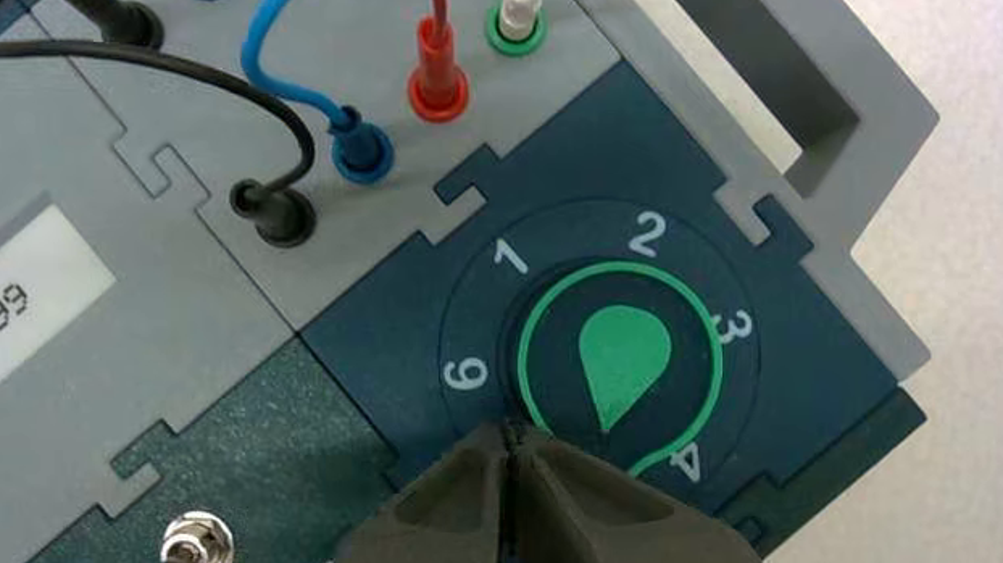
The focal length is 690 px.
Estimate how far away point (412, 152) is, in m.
0.148
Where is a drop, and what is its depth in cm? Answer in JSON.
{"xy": [626, 354], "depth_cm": 13.2}
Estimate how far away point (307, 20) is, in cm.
14.9
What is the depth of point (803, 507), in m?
0.146
